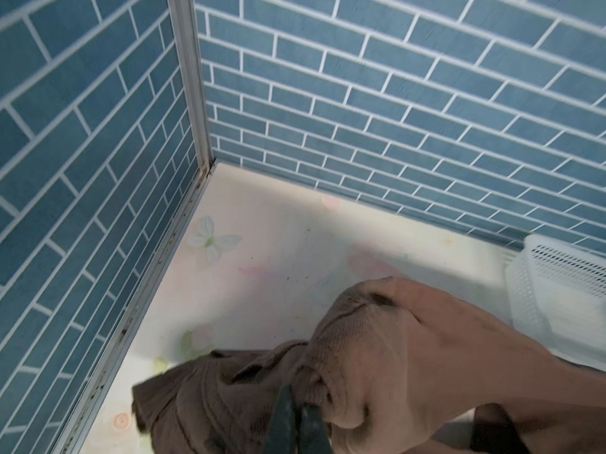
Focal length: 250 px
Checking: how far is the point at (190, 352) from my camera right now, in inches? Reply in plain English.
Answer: In this image, the depth of the point at (190, 352) is roughly 17.4 inches.
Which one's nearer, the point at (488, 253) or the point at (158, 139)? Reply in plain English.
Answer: Of the point at (488, 253) and the point at (158, 139), the one in front from the camera's view is the point at (158, 139).
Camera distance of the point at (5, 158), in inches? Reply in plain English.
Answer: Relative to the camera, the point at (5, 158) sits at a depth of 9.5 inches.
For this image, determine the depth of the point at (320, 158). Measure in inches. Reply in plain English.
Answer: The depth at the point at (320, 158) is 25.6 inches.
